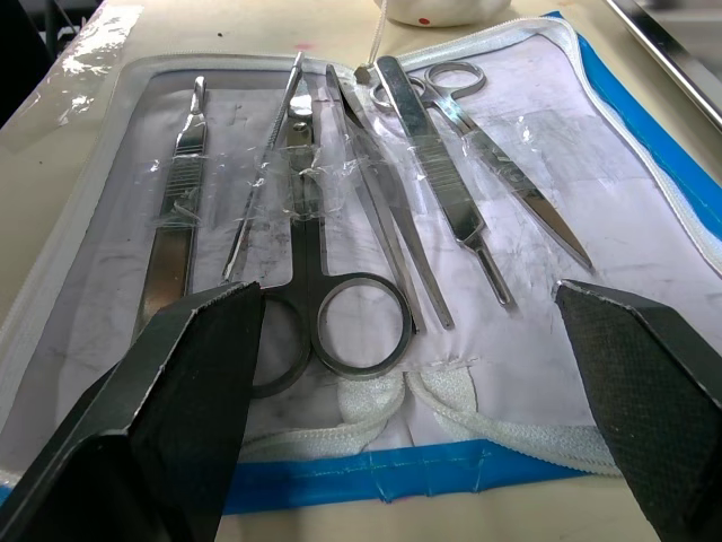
In the comparison between pixel 148,302 and pixel 519,496, the closer to the camera is pixel 519,496.
Of pixel 177,328 and pixel 697,259, the one with the larger depth is pixel 697,259.
Relative to the camera, pixel 575,448 sits at a depth of 3.2 inches.
In the real scene, pixel 266,46 and pixel 519,496 are separated by 7.9 inches, point to point.
Between pixel 564,216 and pixel 266,46, the greater distance from the camera belongs to pixel 266,46.
